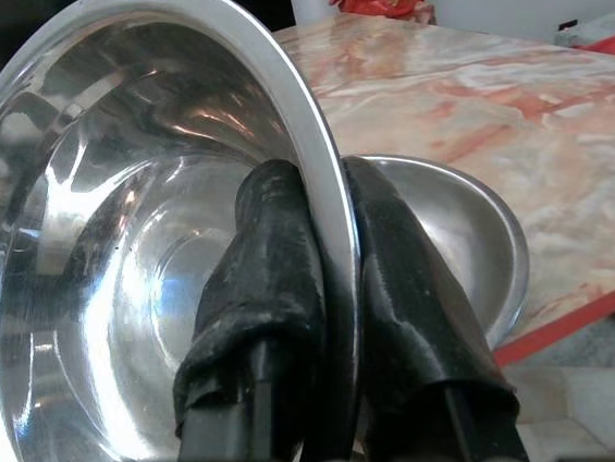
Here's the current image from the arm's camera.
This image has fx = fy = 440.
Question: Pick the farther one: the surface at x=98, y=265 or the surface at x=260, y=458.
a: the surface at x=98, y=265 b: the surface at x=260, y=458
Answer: a

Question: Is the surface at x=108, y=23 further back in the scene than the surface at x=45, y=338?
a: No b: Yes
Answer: a

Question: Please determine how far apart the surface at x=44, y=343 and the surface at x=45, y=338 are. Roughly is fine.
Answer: 2 millimetres

